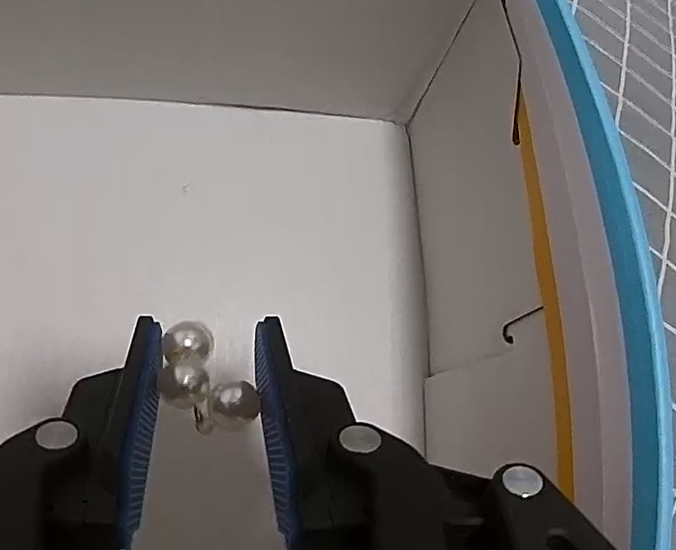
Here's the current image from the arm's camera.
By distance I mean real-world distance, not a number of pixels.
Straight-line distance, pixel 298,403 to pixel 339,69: six inches.
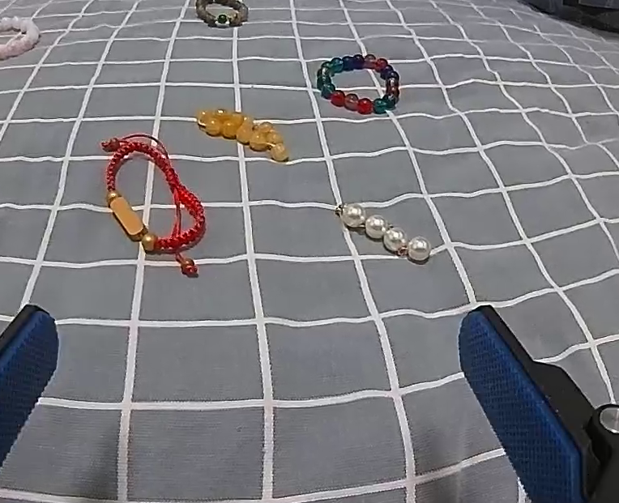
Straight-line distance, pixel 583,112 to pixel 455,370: ten inches.
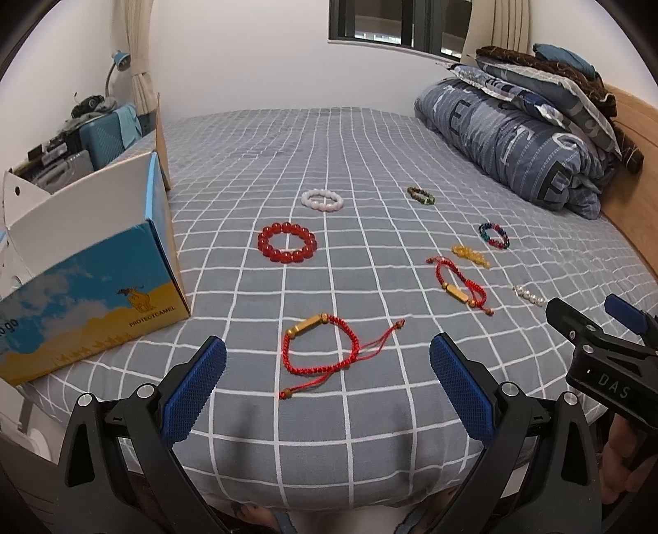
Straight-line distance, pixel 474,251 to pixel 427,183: ten inches.
